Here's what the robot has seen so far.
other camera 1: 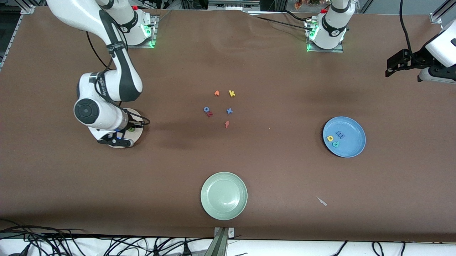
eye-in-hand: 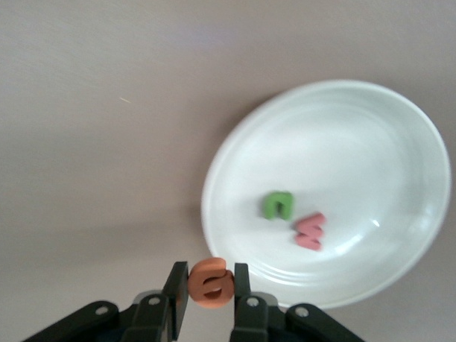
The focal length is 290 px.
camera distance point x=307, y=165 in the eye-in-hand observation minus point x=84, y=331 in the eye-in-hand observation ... 5.4 in
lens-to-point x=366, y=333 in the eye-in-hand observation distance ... 12.1 in
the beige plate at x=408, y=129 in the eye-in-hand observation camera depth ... 8.5 in
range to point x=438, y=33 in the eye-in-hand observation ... 8.3 in
